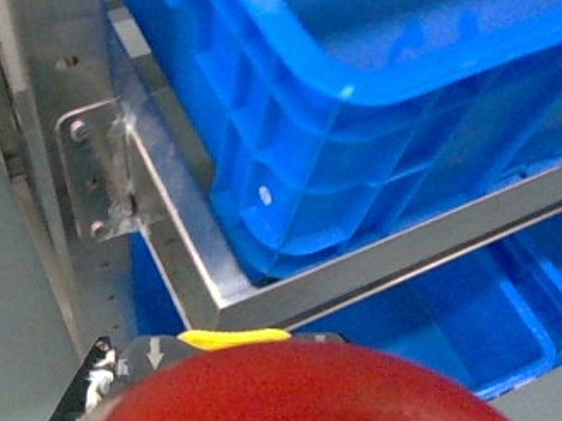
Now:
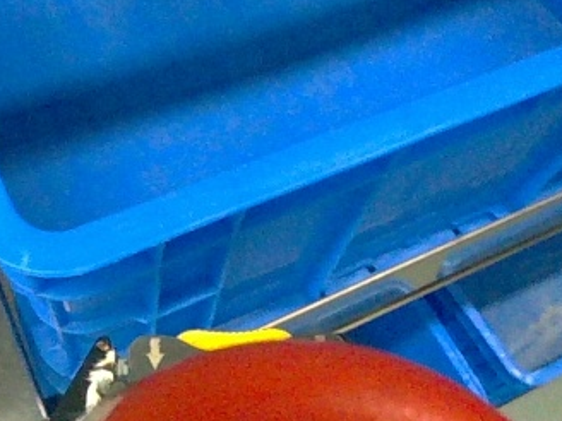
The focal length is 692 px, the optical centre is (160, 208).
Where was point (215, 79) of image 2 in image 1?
[359, 14]
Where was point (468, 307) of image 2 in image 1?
[545, 262]
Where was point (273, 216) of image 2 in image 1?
[508, 84]
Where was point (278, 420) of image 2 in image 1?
on the gripper
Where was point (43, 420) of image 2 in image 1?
[253, 286]
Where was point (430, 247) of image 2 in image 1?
out of view
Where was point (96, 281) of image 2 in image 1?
[377, 124]
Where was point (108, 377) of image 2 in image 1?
on the gripper
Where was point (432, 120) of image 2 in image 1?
out of view
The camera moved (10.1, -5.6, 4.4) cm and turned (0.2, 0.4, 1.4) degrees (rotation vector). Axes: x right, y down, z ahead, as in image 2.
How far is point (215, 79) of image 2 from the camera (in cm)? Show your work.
Match in image 1: (359, 14)
Lens distortion: small
Without the rotation = (359, 14) rotated by (-0.2, -0.4, -1.4) degrees = (349, 12)
Shift in x = 349 - 215 = 134 px
Pixels from centre = 349 - 160 = 189 px
Depth = (focal length * move right - pixels from centre * move ahead) / shift = (692 * 10.1 - 189 * 4.4) / 134 = (6989.2 - 831.6) / 134 = 6157.6 / 134 = 46.0 cm
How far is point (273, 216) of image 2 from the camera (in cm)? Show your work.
Match in image 1: (508, 84)
Lens distortion: small
Without the rotation = (508, 84) rotated by (-0.2, -0.4, -1.4) degrees = (499, 79)
Shift in x = 499 - 273 = 226 px
Pixels from centre = 499 - 160 = 339 px
Depth = (focal length * move right - pixels from centre * move ahead) / shift = (692 * 10.1 - 339 * 4.4) / 226 = (6989.2 - 1491.6) / 226 = 5497.6 / 226 = 24.3 cm
